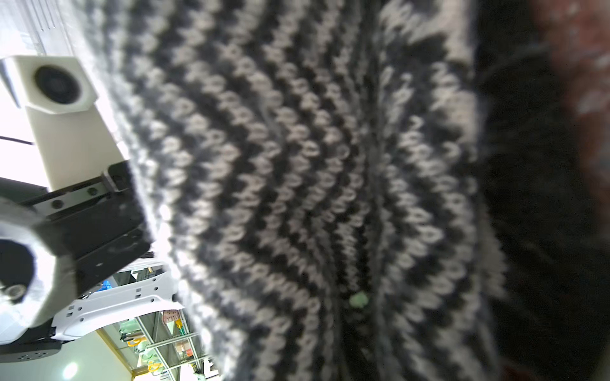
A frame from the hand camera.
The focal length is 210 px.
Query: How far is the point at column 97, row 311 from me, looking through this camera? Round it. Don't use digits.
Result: Fourteen inches
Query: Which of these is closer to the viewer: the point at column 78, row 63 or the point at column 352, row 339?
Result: The point at column 352, row 339
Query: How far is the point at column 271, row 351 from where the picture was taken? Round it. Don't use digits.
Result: Two inches
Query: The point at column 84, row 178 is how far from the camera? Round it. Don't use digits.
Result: Six inches
